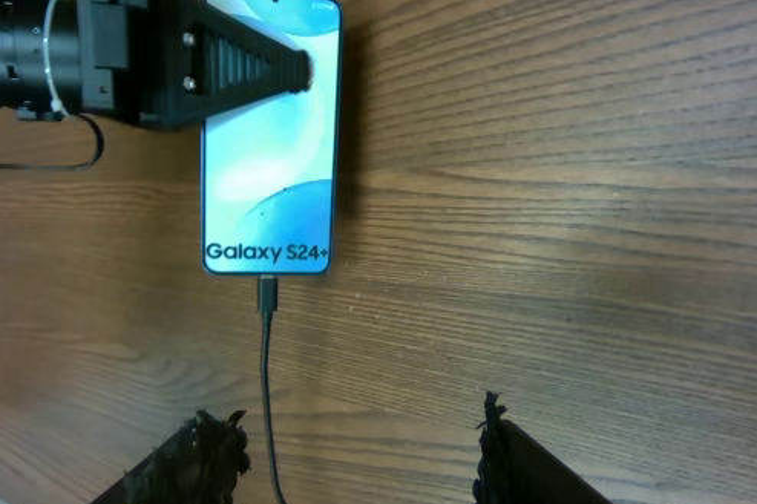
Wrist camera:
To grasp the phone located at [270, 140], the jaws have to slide left.
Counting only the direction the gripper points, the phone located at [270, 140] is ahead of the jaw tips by 0.208 metres.
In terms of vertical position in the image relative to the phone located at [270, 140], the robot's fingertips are further down.
